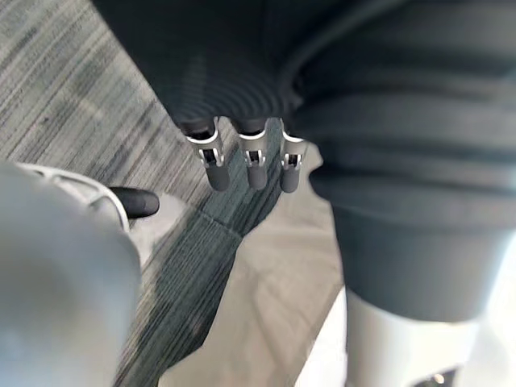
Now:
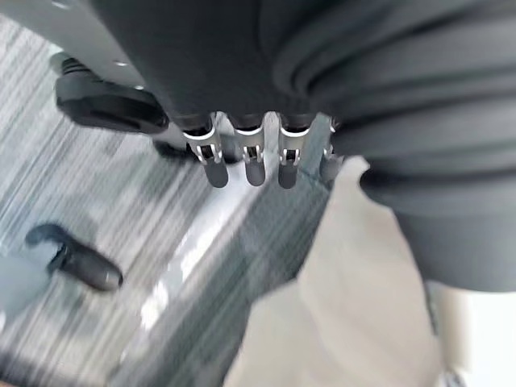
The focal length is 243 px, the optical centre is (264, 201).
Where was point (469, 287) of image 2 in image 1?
on the gripper
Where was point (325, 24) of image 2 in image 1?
on the gripper
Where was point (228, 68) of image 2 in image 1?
on the gripper
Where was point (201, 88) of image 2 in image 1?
on the gripper
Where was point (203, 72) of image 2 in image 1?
on the gripper
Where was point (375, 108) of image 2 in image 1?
on the gripper
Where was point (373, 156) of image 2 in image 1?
on the gripper
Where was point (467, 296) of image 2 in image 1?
on the gripper
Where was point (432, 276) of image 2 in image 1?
on the gripper
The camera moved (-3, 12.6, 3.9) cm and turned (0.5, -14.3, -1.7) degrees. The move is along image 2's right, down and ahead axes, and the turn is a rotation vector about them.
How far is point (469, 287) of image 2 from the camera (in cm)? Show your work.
In image 1: it moves with the camera, so can't triangulate
Estimated depth ~ 7.7 cm
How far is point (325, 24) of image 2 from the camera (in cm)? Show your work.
In image 1: it moves with the camera, so can't triangulate
Estimated depth ~ 5.1 cm
